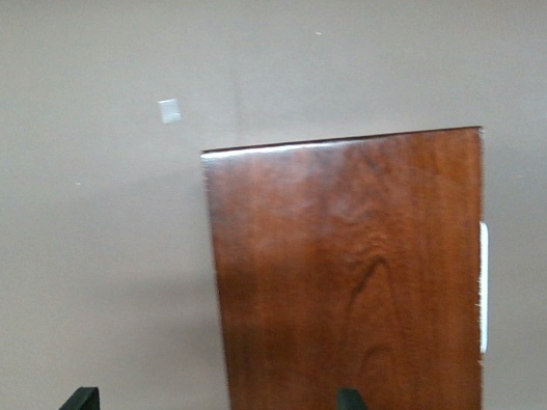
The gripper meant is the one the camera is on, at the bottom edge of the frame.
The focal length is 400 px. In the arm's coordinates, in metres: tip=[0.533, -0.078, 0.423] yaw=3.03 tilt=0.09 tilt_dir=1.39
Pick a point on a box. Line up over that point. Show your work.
Box: at (355, 294)
Spot straight below the gripper: (234, 270)
Error right in the image ≈ 0.115 m
Error up in the image ≈ -0.026 m
Image right, in the arm's axes = (cos(yaw), sin(yaw)) = (cos(3.03), sin(3.03)) = (-0.994, 0.111)
Image up, in the arm's axes = (-sin(yaw), cos(yaw)) = (-0.111, -0.994)
Move = error right × image right + error up × image up = 0.115 × (-0.994, 0.111) + (-0.026) × (-0.111, -0.994) = (-0.111, 0.039) m
Goal = tip + move = (0.533, -0.078) + (-0.111, 0.039) = (0.422, -0.039) m
Length of the move = √((-0.111)² + 0.039²) = 0.118 m
Lined up already (within 0.02 m)? 0.118 ≥ 0.02, so no
